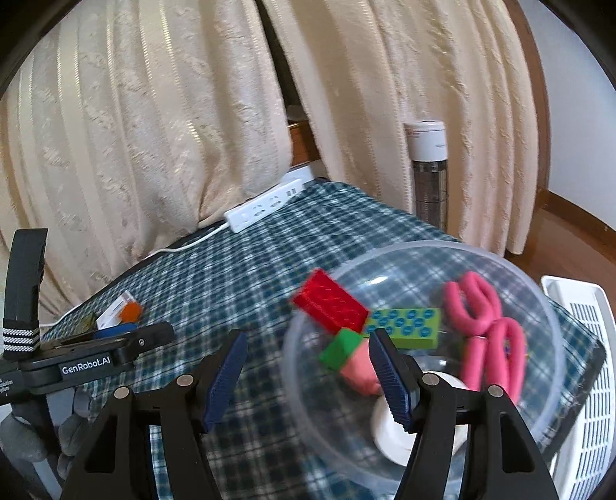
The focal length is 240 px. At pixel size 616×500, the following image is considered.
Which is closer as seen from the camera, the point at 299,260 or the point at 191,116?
the point at 299,260

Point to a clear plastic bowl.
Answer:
(539,304)

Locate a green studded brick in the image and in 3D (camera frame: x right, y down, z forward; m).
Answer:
(404, 327), at (0.073, 0.043, 0.168)

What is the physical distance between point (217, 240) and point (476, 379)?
1.579ft

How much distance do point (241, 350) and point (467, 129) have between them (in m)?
0.826

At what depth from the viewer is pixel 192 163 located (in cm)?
42.4

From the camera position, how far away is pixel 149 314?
0.327 metres

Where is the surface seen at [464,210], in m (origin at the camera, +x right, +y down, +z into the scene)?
(0.560, -0.219, 0.705)

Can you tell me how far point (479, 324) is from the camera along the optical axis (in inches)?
5.33

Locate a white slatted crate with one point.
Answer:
[598,410]

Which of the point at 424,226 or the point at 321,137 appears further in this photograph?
the point at 321,137

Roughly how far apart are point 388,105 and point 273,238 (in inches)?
14.41

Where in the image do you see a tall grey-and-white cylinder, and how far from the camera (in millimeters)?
[427, 169], 508 millimeters

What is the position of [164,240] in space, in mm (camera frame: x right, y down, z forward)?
(-372, -77, 523)

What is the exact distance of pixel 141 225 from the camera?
0.457 meters

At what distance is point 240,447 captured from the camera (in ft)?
0.472

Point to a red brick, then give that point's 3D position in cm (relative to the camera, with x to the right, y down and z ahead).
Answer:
(331, 304), at (1.8, 2.7, 19.1)

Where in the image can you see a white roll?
(389,431)

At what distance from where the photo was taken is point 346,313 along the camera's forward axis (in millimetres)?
192

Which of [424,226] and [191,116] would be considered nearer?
[424,226]

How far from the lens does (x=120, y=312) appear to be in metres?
0.312

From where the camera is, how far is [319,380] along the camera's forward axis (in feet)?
0.585

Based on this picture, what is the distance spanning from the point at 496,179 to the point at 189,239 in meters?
1.192
